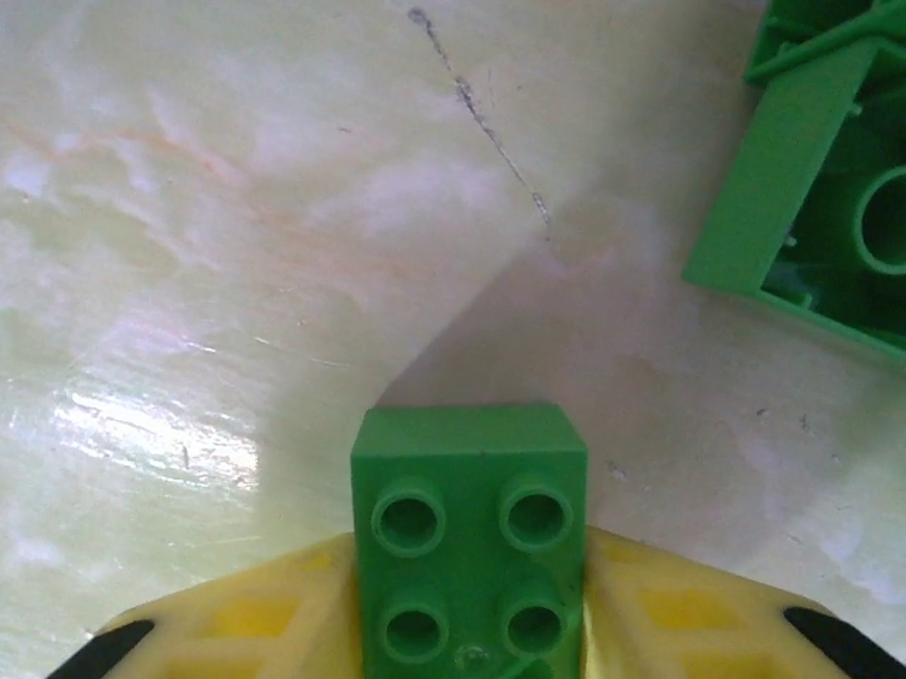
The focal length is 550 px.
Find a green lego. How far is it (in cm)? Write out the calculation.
Location: (470, 494)
Opposite edges: (356, 541), (583, 541)
Size in the image = 583 - 356 = 227 px
True size ≈ 3.1 cm
Depth = focal length * true size / size in the image = 550 * 3.1 / 227 = 7.5 cm
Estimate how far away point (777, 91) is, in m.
0.07
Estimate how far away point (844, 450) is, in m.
0.10
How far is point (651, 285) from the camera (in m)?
0.09
